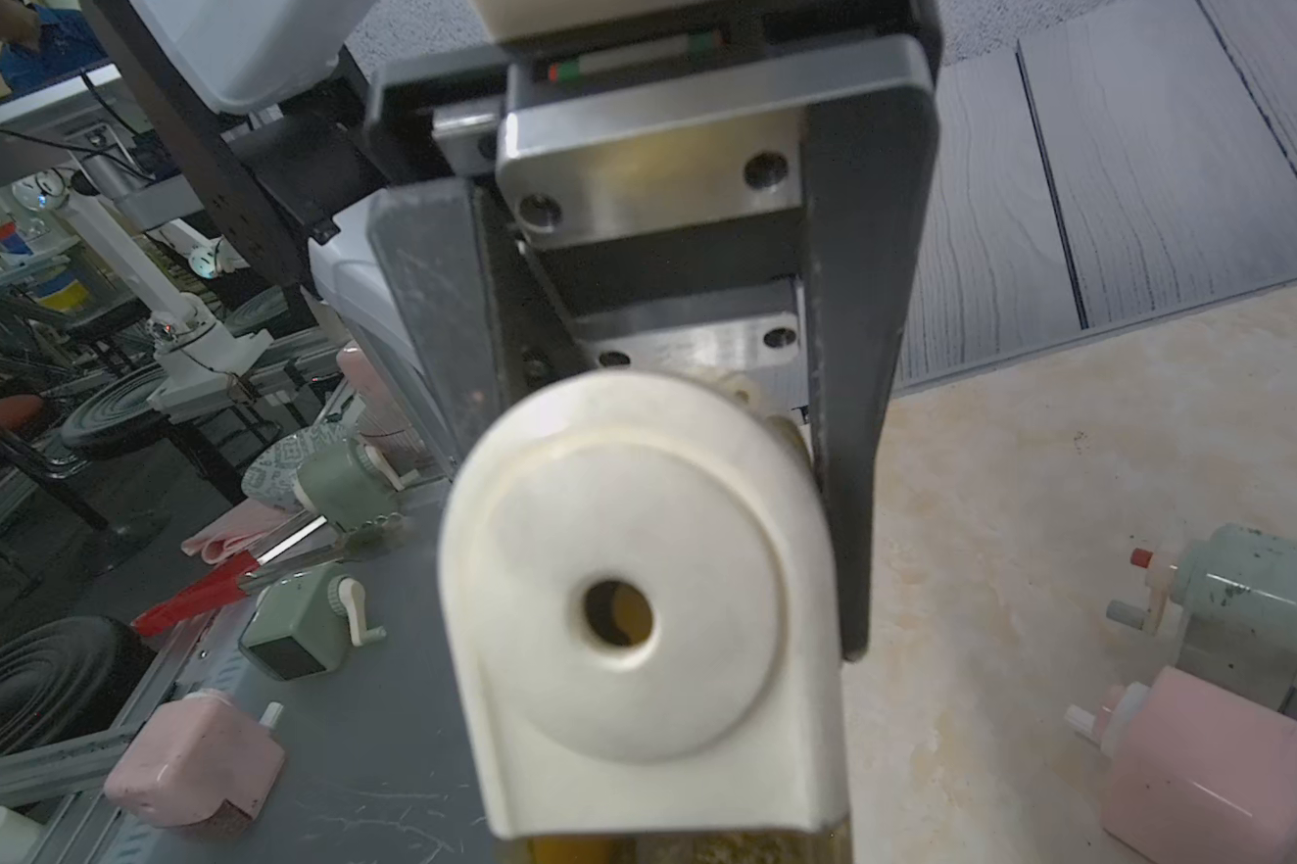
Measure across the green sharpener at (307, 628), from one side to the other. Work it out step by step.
Real size ≈ 8.6 cm
Opposite edges: (282, 578), (329, 671)
Size in pixels = √((329 - 282)² + (671 - 578)²) = 104 px
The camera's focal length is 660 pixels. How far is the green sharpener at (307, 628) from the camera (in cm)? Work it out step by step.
Depth = focal length × real size / size in pixels = 660 × 8.6 / 104 = 54.6 cm
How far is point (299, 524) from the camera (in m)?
0.665
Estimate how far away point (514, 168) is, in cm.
10.5
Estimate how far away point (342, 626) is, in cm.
55.9
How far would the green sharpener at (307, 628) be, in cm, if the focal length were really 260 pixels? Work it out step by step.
Depth = focal length × real size / size in pixels = 260 × 8.6 / 104 = 21.5 cm
